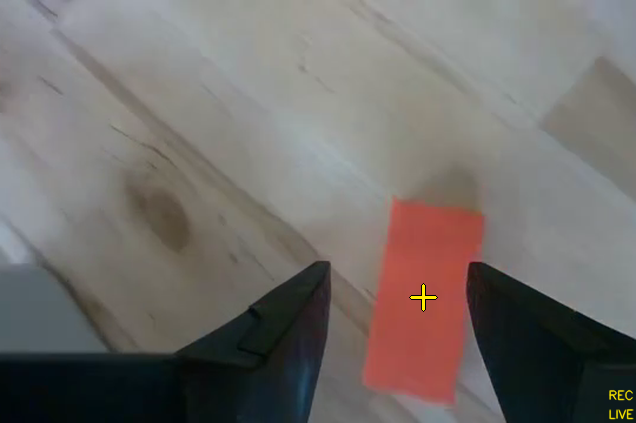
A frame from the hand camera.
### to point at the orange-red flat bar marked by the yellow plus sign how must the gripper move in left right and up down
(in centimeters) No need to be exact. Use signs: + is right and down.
1, 1

